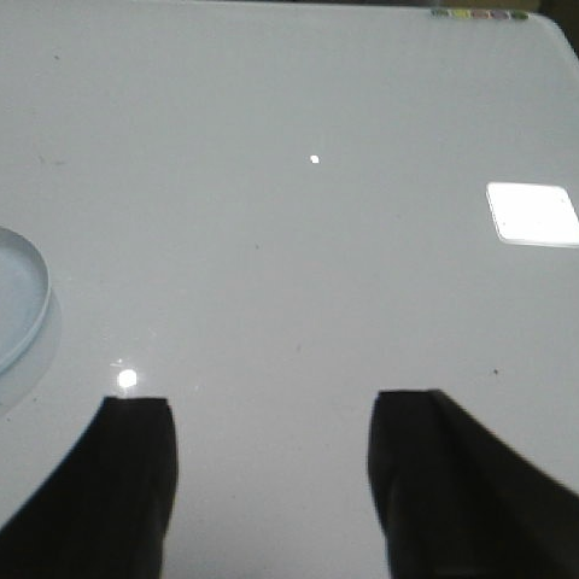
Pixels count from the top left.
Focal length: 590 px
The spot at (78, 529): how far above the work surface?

Its height is 0.304 m.

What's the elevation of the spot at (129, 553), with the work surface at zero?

It's 0.303 m up.

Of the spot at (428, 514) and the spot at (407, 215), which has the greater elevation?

The spot at (428, 514) is higher.

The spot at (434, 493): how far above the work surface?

Its height is 0.297 m.

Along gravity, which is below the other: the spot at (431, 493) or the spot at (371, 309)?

It's the spot at (371, 309).

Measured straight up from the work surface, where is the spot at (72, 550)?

Its height is 0.306 m.

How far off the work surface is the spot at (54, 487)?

It's 0.299 m up.

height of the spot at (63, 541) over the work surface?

Its height is 0.305 m.

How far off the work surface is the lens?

It's 0.383 m up.

